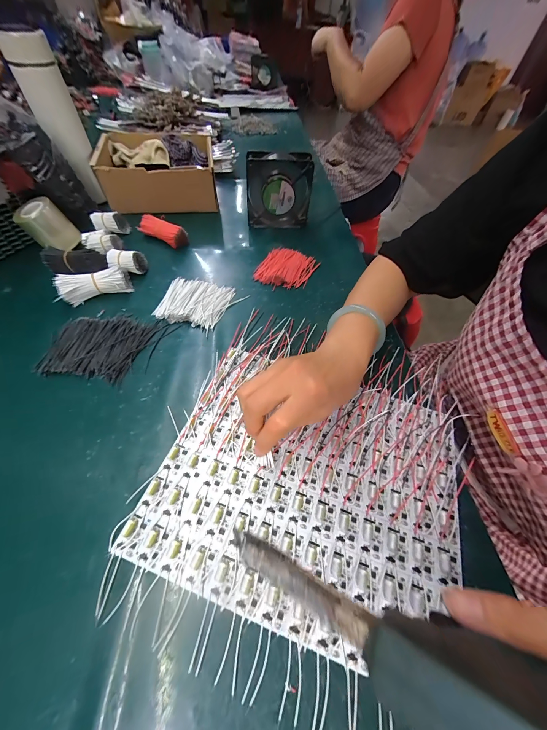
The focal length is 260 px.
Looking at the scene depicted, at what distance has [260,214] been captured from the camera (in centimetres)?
51.8

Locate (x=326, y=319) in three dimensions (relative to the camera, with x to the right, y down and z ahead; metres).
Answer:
(0.082, -0.070, 0.400)

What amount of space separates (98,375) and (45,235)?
28.4cm

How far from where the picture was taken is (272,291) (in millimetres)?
430

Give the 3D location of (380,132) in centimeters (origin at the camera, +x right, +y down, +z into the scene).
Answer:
(36.9, -80.2, 89.8)

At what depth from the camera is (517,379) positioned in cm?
21.5

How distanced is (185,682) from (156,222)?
1.887 feet

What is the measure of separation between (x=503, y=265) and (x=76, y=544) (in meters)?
0.45

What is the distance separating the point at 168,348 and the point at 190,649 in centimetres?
29.4

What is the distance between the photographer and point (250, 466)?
10.60 inches

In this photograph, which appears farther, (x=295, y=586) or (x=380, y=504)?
(x=380, y=504)

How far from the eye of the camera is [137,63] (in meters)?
1.04

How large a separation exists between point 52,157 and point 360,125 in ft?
3.27

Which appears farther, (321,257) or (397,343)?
(321,257)

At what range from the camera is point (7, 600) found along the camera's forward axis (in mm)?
200

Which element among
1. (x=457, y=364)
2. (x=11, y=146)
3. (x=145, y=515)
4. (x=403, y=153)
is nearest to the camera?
(x=145, y=515)

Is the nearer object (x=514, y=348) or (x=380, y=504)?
(x=514, y=348)

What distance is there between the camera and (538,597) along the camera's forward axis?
0.30 metres

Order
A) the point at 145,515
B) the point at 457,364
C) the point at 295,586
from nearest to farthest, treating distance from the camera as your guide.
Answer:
the point at 295,586
the point at 145,515
the point at 457,364

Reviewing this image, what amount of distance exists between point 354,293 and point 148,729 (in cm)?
42.7

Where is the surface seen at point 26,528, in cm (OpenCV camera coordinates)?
(-21.5, 14.3, 22.7)

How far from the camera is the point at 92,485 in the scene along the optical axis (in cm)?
25.1

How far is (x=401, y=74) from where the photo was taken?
0.81m
